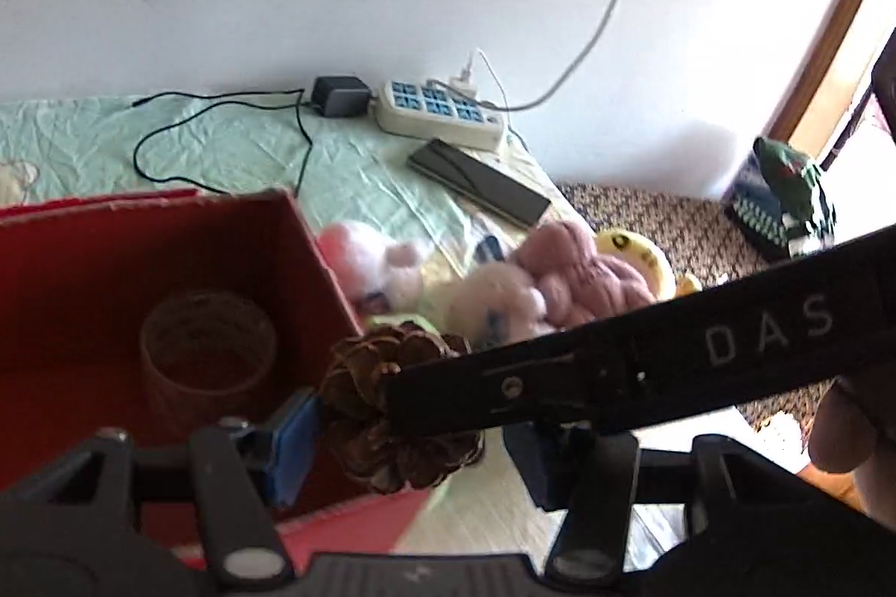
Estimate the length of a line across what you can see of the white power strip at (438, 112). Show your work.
True span ≈ 16.4 cm
Edge pixels: (376, 101), (504, 125)
Apparent span = √((504 - 376)² + (125 - 101)²) = 130 px
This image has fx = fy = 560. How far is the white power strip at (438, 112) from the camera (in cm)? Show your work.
Depth = focal length × true span / apparent span = 560 × 16.4 / 130 = 70.6 cm
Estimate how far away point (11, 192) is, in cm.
42.1
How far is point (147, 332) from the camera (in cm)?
28.9
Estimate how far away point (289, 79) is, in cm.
70.7
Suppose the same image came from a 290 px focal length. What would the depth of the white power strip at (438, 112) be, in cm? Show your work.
Depth = focal length × true span / apparent span = 290 × 16.4 / 130 = 36.6 cm
